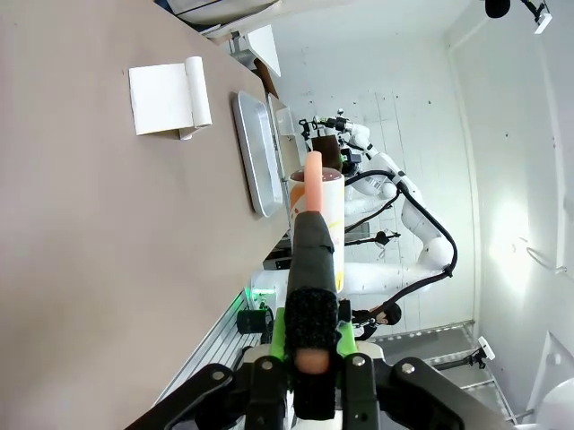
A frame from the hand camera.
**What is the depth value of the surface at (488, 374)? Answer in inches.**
121.3

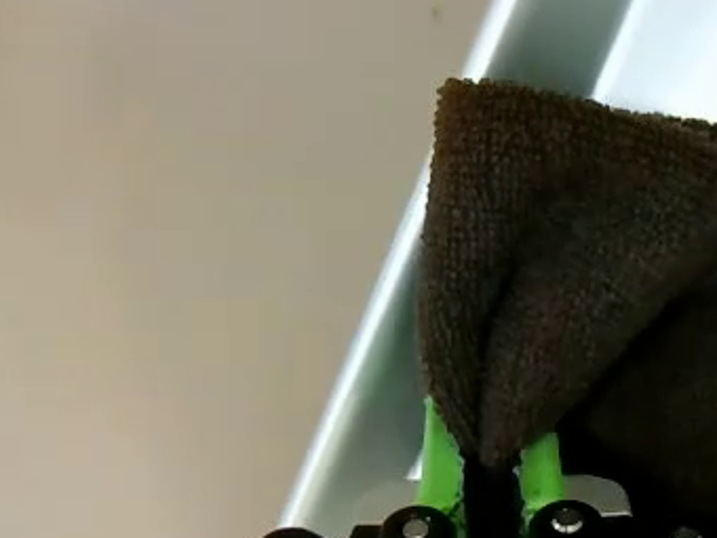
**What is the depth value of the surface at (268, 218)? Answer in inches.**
8.4

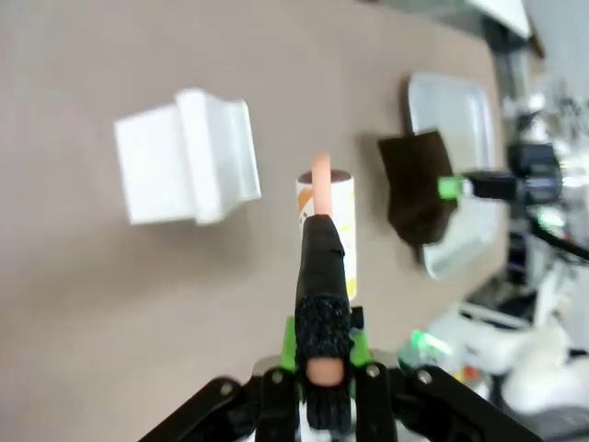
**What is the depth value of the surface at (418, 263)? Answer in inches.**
22.8

